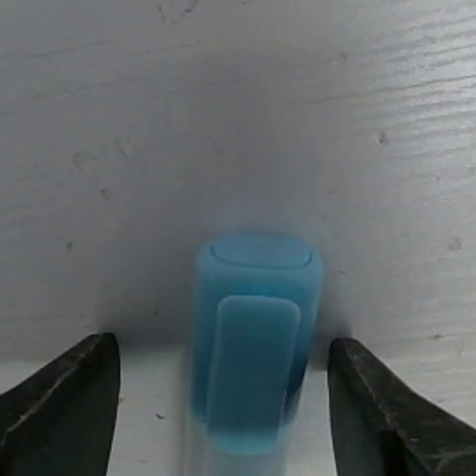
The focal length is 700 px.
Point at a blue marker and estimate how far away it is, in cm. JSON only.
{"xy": [257, 280], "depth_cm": 12.3}
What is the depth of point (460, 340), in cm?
14.7
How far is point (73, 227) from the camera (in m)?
0.132
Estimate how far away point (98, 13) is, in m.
0.109
